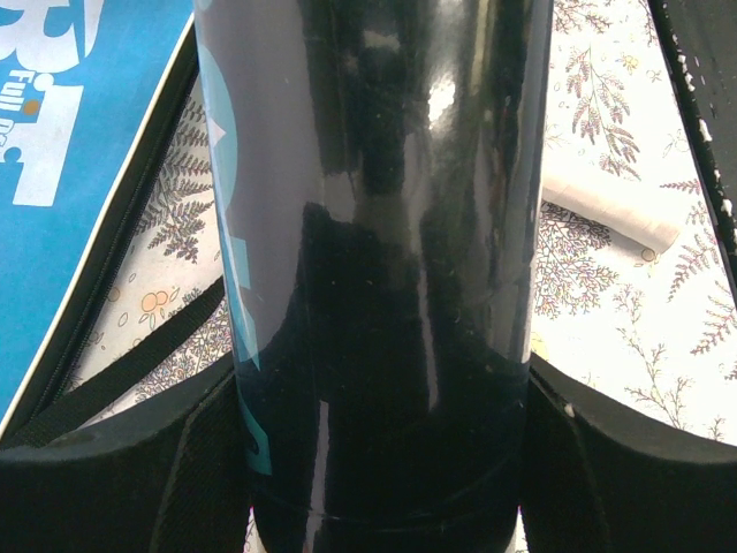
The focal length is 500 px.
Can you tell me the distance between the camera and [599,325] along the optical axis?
0.256 m

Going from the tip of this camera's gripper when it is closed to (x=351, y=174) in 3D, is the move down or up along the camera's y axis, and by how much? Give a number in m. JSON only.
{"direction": "up", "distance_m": 0.036}

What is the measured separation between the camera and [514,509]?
0.105 m

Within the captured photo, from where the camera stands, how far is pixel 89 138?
1.002 feet

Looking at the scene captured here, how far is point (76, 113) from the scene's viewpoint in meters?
0.316

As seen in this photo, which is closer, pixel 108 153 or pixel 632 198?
pixel 632 198

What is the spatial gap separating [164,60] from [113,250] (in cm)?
11.7

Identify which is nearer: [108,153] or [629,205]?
[629,205]

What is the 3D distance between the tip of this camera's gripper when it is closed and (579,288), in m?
0.159

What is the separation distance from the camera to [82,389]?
26.6 centimetres

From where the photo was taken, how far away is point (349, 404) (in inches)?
3.37

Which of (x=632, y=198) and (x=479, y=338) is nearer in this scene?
(x=479, y=338)

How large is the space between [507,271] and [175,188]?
279 millimetres

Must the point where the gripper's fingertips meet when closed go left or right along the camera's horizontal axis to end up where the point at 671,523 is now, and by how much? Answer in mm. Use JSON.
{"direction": "right", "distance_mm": 28}

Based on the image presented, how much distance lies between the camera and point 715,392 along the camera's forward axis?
0.238 metres

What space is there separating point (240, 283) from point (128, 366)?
21.7 cm

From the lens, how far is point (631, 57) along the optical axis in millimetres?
302

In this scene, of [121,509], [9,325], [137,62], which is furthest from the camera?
[137,62]

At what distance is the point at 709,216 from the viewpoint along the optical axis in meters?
0.265

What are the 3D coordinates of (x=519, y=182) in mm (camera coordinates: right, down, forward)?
(26, -16, 82)

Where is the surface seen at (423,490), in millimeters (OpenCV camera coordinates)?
(10, 40, 91)

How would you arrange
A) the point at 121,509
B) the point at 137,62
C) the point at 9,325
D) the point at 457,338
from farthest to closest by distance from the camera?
1. the point at 137,62
2. the point at 9,325
3. the point at 457,338
4. the point at 121,509

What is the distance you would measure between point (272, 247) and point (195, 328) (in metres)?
0.221

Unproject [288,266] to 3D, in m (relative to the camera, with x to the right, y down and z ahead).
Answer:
(-0.013, -0.002, 0.082)

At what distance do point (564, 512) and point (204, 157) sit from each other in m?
0.300

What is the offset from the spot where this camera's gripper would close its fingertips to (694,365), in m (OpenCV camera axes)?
(0.162, 0.026, 0.094)
